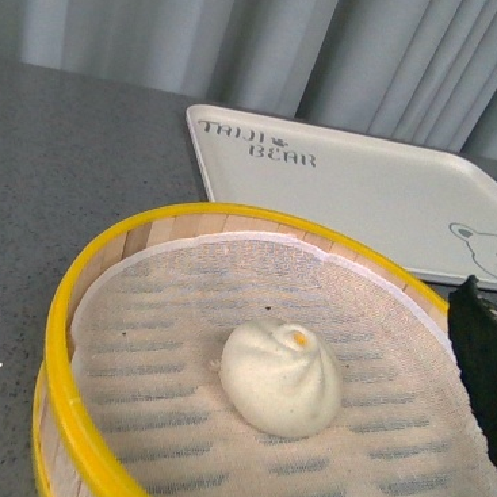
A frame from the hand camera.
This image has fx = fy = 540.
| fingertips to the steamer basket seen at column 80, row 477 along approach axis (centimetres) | 3.1 |
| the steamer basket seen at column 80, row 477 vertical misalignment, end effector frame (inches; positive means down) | 4.0 |
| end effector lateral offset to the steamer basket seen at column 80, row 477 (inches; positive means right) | -1.5 |
